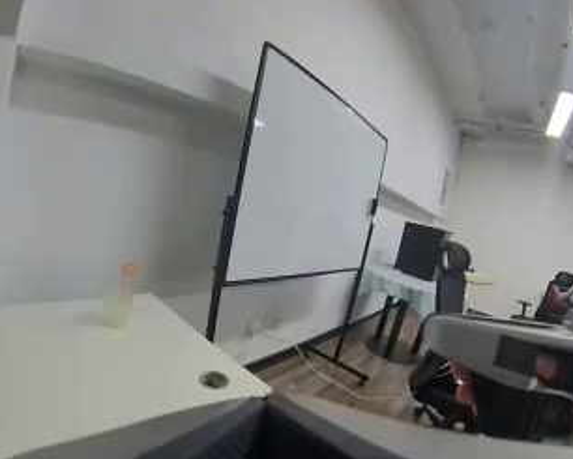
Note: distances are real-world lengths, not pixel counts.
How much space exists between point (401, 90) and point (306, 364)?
2.367m

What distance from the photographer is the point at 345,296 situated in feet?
7.755

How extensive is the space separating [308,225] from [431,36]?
2873 mm

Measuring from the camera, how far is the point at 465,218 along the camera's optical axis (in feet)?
14.514

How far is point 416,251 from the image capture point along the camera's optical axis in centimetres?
254.4

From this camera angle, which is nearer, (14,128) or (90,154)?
(14,128)

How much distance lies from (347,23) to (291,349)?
2186mm

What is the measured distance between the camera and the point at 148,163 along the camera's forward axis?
0.981m

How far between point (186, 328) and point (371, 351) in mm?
2090

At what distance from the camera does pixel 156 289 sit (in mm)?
1070

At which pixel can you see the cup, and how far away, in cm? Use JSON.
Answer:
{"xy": [120, 295], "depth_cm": 63.0}

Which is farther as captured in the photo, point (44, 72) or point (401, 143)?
point (401, 143)

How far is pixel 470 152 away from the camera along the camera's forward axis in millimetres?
4435

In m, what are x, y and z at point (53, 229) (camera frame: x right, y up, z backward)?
(-0.750, 0.018, -0.736)

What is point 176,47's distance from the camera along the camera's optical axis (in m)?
0.850

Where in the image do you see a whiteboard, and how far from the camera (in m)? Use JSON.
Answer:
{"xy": [304, 208], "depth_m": 1.260}

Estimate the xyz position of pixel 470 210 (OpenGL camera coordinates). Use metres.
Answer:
(3.063, 0.360, -4.386)

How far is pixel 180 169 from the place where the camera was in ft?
3.560

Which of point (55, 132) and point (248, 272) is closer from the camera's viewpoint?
point (55, 132)
